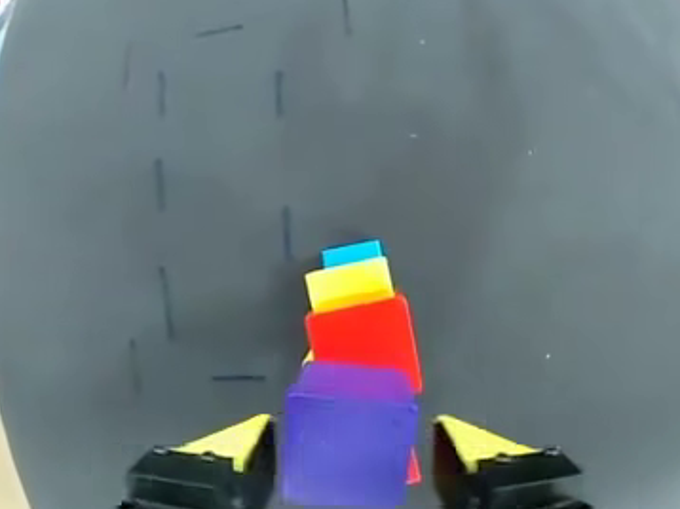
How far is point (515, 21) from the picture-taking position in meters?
0.228

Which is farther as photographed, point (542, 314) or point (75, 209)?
point (75, 209)

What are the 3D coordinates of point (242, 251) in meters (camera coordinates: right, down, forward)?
(-0.059, -0.002, 0.237)

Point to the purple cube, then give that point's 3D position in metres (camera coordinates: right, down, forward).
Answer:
(352, 451), at (0.003, 0.051, 0.094)

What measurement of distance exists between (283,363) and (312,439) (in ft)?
0.468

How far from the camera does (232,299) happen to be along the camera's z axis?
0.237 metres

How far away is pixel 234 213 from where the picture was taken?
238mm

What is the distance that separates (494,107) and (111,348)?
303 mm

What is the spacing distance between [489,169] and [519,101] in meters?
0.054

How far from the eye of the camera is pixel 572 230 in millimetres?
224

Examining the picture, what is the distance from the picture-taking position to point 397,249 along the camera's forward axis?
0.231m

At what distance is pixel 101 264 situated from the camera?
243mm

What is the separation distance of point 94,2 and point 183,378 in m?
0.324

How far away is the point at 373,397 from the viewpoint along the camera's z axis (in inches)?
3.74

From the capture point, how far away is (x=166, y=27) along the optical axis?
24.4 centimetres

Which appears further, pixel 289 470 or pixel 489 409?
pixel 489 409

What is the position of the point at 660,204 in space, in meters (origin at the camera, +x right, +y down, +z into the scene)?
(0.229, -0.039, 0.219)
